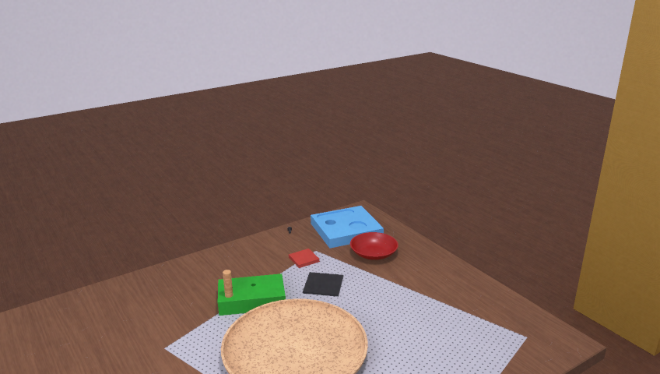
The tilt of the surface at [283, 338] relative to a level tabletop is 0 degrees.
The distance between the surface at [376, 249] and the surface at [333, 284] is 17.5 cm.
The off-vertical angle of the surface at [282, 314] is 65 degrees.
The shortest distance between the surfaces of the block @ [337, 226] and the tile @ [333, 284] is 11.5 cm.
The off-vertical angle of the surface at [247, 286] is 89 degrees.
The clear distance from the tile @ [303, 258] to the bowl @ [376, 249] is 7.8 cm.
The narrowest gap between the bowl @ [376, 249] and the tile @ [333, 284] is 6.9 cm.
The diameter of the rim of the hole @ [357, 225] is 4.3 cm.
